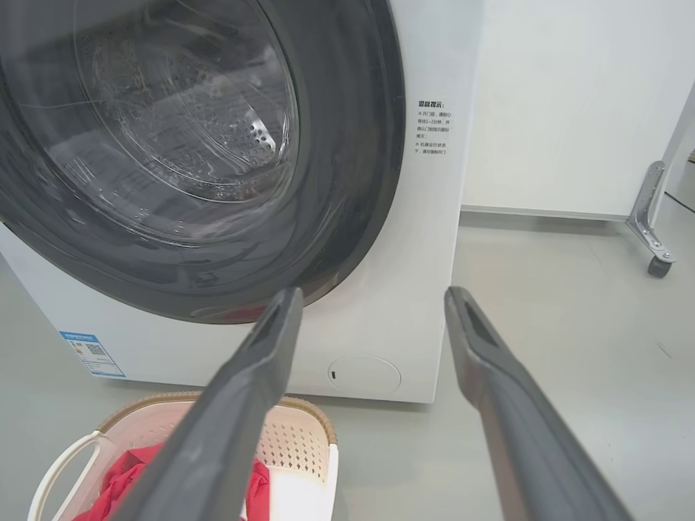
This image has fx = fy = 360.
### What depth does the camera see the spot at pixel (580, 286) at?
That's 80.3cm.

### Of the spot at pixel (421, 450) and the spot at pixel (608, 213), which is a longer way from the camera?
My answer is the spot at pixel (608, 213).

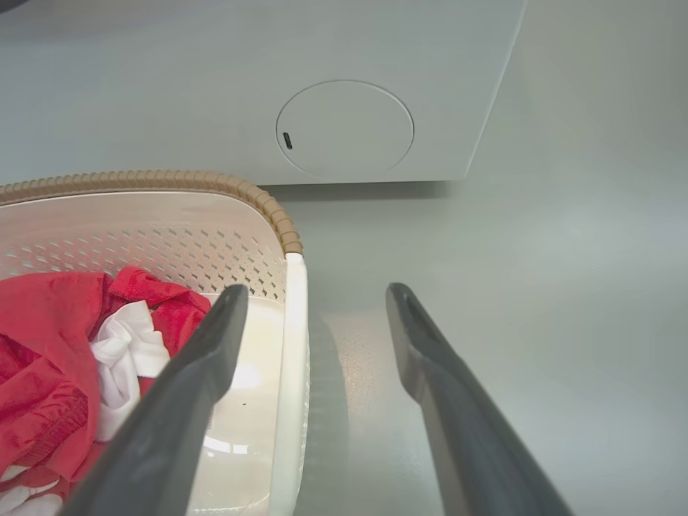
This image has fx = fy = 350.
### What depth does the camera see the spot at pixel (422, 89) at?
That's 24.6cm.

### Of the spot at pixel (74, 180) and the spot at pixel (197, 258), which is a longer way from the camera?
My answer is the spot at pixel (197, 258).

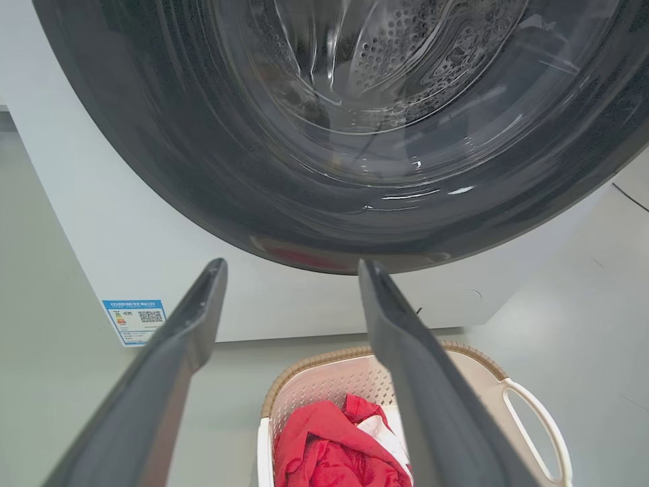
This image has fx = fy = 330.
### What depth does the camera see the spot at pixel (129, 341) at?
That's 44.4cm.

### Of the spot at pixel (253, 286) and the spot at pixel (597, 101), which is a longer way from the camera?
My answer is the spot at pixel (253, 286).

